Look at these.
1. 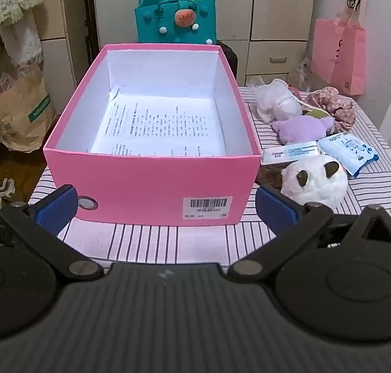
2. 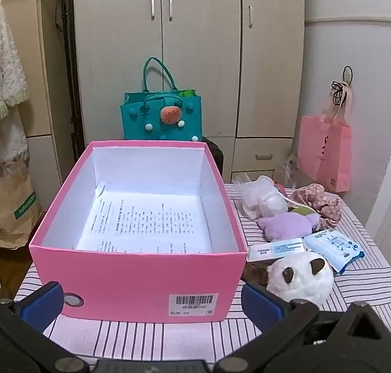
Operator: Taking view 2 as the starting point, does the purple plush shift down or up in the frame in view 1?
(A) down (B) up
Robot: B
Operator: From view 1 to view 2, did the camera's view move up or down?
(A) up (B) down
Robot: A
